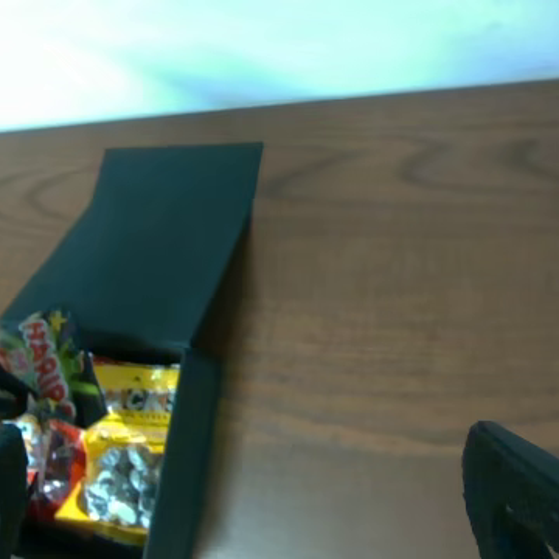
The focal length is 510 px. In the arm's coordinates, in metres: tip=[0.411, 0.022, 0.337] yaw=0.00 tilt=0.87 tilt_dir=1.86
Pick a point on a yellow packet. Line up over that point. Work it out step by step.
Yellow packet: at (137, 385)
Going straight down, the gripper lands at: (379, 479)
Gap right in the picture ~ -0.193 m
Gap up in the picture ~ 0.075 m
Picture right, in the arm's axes = (cos(yaw), sin(yaw)) = (cos(0.00), sin(0.00)) = (1.000, 0.000)
Picture up, in the arm's axes = (-sin(yaw), cos(yaw)) = (0.000, 1.000)
Move = gap right * picture right + gap up * picture up = -0.193 * (1.000, 0.000) + 0.075 * (0.000, 1.000) = (-0.193, 0.075) m
Target = tip + move = (0.411, 0.022) + (-0.193, 0.075) = (0.218, 0.097) m
Distance to move = sqrt((-0.193)**2 + 0.075**2) = 0.207 m
Already lined up (within 0.02 m)? 0.207 >= 0.02, so no
